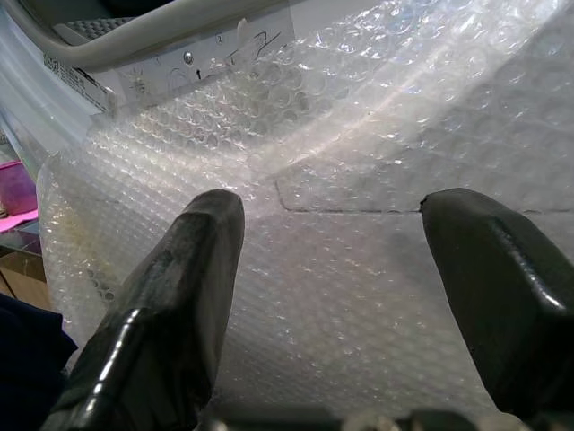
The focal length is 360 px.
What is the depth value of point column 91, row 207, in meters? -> around 0.256 m
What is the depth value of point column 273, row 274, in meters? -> around 0.180 m
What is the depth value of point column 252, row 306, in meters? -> around 0.200 m
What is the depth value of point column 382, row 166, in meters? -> around 0.130 m
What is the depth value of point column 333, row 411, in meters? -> around 0.212 m
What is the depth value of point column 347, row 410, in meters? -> around 0.205 m
